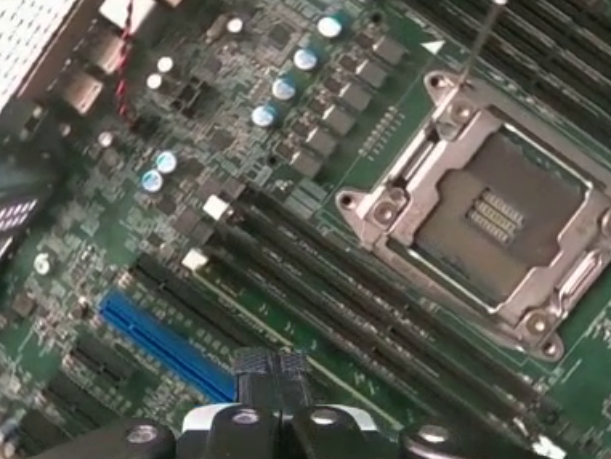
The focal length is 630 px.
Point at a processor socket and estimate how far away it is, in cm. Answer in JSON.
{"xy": [493, 215], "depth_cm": 23.6}
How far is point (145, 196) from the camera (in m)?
0.25
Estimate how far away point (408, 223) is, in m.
0.23
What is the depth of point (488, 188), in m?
0.23
